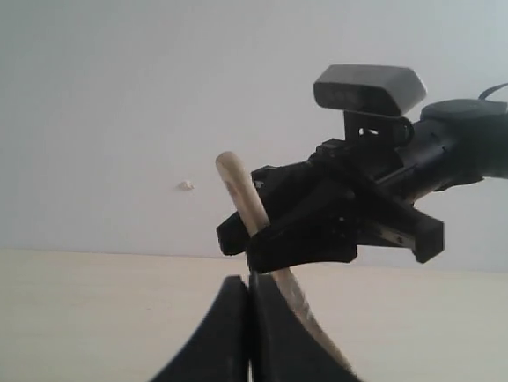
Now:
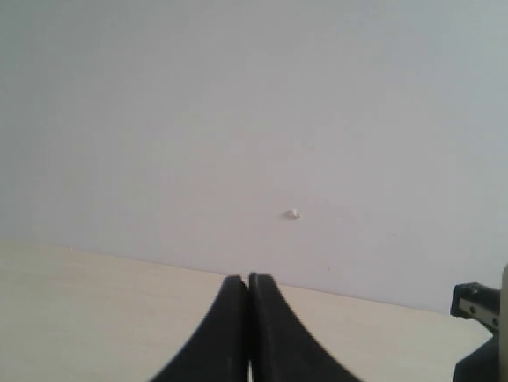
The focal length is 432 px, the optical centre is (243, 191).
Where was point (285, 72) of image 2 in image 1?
[163, 39]
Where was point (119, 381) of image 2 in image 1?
[0, 379]
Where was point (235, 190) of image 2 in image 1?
[122, 165]
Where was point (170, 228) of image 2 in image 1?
[54, 212]
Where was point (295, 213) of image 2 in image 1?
[188, 184]
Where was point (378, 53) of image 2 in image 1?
[254, 18]
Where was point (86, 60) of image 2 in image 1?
out of view
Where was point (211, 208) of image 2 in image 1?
[98, 186]
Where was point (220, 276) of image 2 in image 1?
[115, 256]
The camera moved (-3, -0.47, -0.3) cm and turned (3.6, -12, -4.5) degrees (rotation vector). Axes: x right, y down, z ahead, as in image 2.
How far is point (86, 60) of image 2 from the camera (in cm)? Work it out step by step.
Match in image 1: out of view, so can't triangulate
Depth by eye ≈ 70.5 cm
